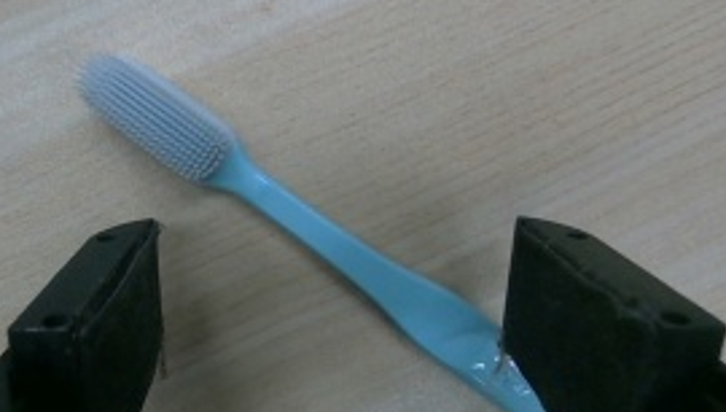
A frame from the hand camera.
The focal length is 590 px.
Point to a toothbrush, then give the depth in mm.
column 350, row 249, 108 mm
Distance from the spot at column 619, row 335 to the spot at column 614, row 189? I need it in mm. A rough figure will do.
58 mm
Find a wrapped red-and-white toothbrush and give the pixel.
I can't tell, because I don't see any wrapped red-and-white toothbrush.
need distance the spot at column 415, row 257 to the spot at column 356, row 286
I need it in mm. A rough figure will do.
13 mm
